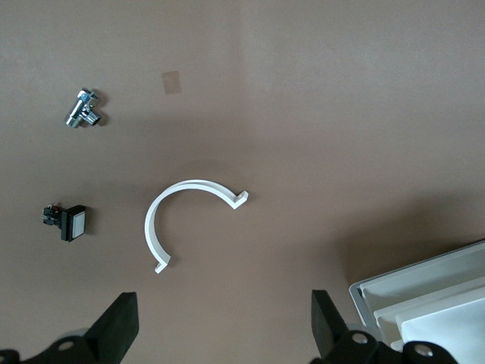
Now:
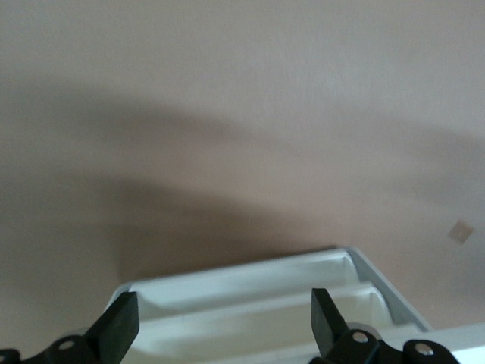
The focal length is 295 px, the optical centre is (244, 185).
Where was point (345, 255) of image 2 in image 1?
out of view
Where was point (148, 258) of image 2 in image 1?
[367, 265]
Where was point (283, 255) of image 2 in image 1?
[464, 246]
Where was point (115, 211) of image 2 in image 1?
[343, 239]
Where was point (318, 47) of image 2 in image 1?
[473, 99]
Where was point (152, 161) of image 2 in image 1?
[365, 201]
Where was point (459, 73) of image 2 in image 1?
out of view
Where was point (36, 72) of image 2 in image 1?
[292, 166]
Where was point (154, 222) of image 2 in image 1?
[369, 240]
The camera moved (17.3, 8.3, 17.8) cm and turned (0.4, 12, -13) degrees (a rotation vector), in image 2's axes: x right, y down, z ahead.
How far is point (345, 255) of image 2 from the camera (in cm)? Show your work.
Same point in image 1: out of view, so can't triangulate
Depth ≈ 33.5 cm
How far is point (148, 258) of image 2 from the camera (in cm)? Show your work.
Same point in image 1: (367, 265)
Lens distortion: small
Corrected for the turn = (367, 265) rotated by (-0.4, -12, 13) degrees = (280, 280)
Disparity in x = 280 − 148 = 132 px
Pixels from centre = 280 − 244 = 36 px
Depth = (focal length × move right − pixels from centre × move ahead) ÷ disparity = (295 × 17.3 − 36 × 17.8) ÷ 132 = (5103.5 − 640.8) ÷ 132 = 4462.7 ÷ 132 = 33.8 cm
